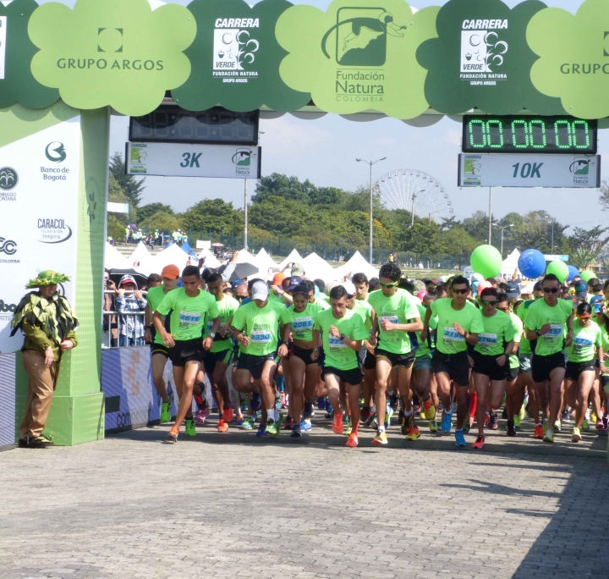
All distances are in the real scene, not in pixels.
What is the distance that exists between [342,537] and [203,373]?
5.72 meters

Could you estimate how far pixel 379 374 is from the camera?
37.0 ft

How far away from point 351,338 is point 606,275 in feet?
128

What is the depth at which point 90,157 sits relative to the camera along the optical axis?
38.6ft

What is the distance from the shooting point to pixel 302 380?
39.2ft

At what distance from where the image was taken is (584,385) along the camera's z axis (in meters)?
11.9

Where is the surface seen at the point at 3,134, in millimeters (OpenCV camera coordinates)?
(-3601, -1859, 11578)

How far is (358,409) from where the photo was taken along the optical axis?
37.7ft

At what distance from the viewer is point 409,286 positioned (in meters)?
13.2

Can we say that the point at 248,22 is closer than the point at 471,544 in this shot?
No

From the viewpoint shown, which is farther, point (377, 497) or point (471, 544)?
point (377, 497)

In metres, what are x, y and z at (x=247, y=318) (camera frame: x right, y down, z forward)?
(-0.70, 0.36, 11.81)

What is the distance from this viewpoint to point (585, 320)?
12102 mm

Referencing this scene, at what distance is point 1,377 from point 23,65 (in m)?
3.75

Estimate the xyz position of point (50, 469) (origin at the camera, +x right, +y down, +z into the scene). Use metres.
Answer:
(-2.53, 1.79, 9.62)

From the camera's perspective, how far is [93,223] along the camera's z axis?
1187 centimetres

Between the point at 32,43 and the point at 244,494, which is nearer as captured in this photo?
the point at 244,494

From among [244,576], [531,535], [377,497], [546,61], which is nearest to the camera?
[244,576]

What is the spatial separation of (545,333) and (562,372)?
52cm

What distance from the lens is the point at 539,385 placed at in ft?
40.1

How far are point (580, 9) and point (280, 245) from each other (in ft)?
181

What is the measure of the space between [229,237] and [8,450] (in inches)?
1976

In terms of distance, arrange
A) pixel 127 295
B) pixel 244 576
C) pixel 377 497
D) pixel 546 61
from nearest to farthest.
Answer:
pixel 244 576 → pixel 377 497 → pixel 546 61 → pixel 127 295
